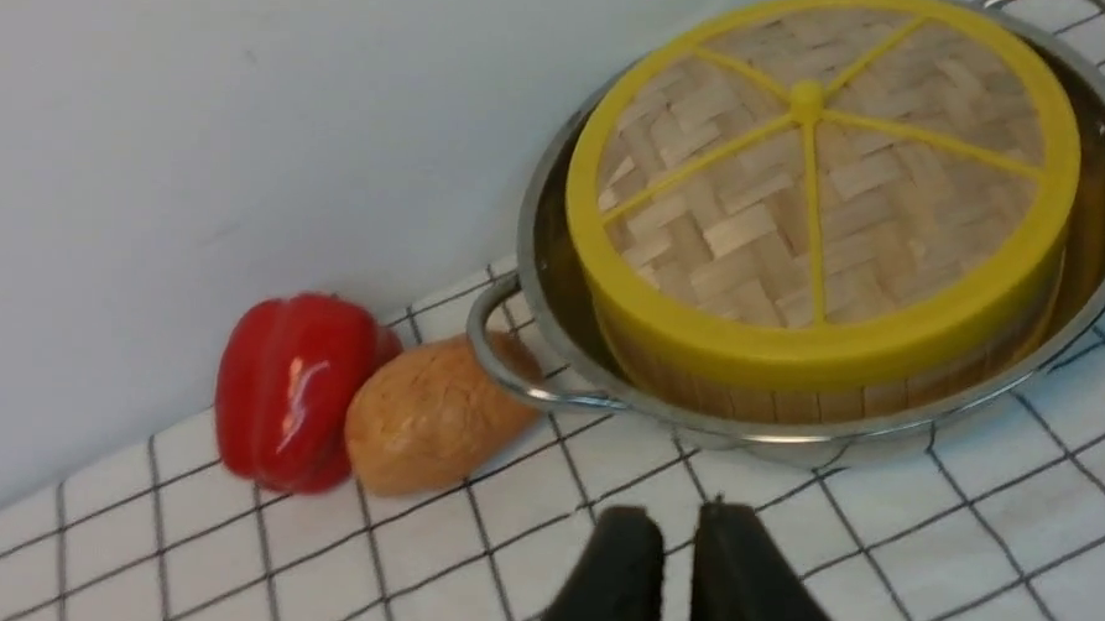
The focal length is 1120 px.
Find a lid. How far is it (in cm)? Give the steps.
Position in the image: (824, 170)
Edge pixels: (569, 215), (1078, 164)
Size in the image = sqrt((1078 - 569)^2 + (215 - 164)^2) = 512 px
Real size ≈ 20.7 cm
Depth = focal length * real size / size in the image = 1120 * 20.7 / 512 = 45.3 cm
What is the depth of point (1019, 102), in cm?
46.3
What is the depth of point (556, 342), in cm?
45.6
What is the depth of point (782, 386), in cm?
42.9
